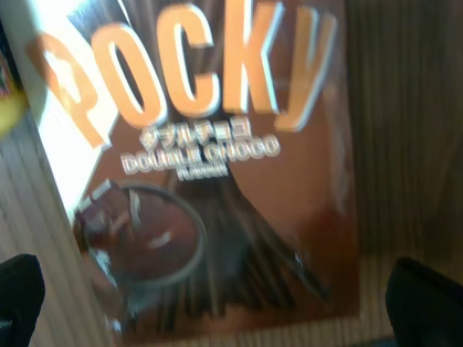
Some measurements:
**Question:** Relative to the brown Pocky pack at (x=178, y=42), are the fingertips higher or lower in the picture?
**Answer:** lower

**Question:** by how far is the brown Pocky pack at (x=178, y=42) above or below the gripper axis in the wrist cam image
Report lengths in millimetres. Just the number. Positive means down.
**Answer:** -60

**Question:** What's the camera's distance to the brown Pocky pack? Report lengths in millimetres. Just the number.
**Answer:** 69

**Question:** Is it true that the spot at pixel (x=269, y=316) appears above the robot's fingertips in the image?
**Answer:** no

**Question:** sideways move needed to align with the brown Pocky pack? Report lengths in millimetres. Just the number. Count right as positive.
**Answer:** -5

